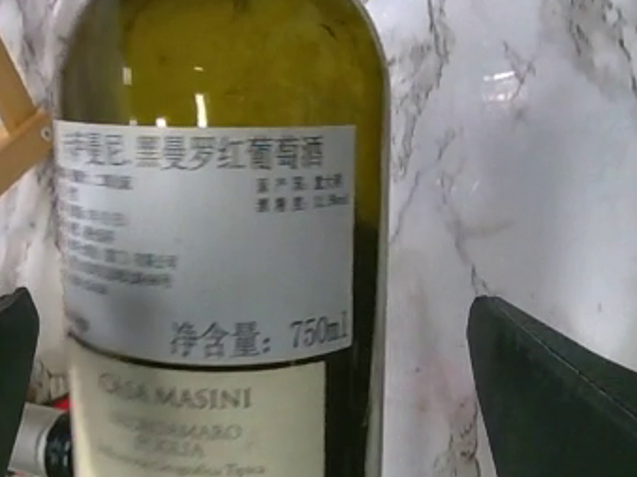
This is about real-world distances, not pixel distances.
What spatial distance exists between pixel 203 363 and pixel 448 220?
19.6cm

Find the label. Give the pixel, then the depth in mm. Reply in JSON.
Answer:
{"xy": [205, 233], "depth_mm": 136}

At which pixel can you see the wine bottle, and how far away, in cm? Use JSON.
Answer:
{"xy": [224, 44], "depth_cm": 13.6}

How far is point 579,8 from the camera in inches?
11.91

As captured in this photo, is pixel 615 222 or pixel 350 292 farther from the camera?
pixel 615 222

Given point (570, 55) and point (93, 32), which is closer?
point (93, 32)

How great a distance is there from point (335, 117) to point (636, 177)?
187 millimetres

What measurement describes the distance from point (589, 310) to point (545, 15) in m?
0.123

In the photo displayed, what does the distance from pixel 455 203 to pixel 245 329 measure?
194 mm

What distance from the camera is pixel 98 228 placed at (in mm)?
142

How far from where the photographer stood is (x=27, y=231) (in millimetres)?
429

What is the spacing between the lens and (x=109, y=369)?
0.146 m

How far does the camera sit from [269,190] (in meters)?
0.137

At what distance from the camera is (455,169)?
12.55 inches

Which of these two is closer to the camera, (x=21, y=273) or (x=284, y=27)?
(x=284, y=27)

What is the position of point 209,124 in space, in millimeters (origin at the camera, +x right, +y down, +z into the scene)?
(-20, -21, 134)

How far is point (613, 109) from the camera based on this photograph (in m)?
0.293

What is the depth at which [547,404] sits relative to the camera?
110 millimetres

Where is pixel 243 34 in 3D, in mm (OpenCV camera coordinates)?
(-14, -38, 137)
